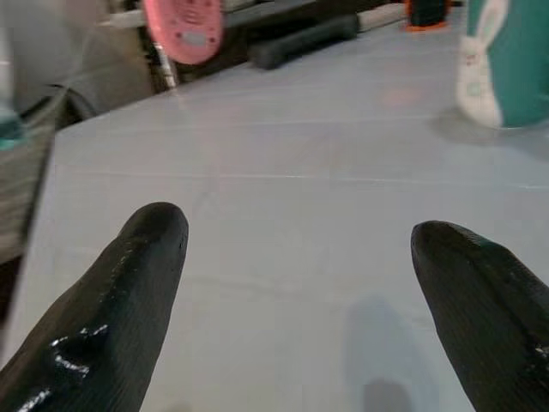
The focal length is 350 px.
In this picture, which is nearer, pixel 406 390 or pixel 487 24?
pixel 406 390

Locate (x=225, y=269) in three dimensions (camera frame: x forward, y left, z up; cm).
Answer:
(21.1, 3.0, -3.9)

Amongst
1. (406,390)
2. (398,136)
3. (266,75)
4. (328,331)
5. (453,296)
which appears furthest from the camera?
(266,75)

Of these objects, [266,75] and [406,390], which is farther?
[266,75]

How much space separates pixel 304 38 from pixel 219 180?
386 millimetres

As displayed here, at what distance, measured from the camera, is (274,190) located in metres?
0.272

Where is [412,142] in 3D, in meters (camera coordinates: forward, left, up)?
(0.283, -0.112, 0.051)

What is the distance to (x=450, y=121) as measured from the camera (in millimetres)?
296

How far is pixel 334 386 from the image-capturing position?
139 millimetres

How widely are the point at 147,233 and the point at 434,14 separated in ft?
2.085

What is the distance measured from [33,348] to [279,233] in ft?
0.578

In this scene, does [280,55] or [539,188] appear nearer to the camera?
[539,188]

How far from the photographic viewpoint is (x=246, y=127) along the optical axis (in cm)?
39.0

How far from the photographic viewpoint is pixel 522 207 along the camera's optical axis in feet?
0.650

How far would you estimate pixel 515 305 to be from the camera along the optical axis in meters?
0.062

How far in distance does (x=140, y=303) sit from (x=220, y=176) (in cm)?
24.6

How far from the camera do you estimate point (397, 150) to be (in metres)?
0.278

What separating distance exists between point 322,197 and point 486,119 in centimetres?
14.5

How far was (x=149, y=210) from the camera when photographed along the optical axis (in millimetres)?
91

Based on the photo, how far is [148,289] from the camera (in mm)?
72

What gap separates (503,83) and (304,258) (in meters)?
0.188

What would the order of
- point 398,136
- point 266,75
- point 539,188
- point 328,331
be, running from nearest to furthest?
point 328,331
point 539,188
point 398,136
point 266,75

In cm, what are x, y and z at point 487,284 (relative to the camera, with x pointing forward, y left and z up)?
(6.8, -4.2, -1.6)
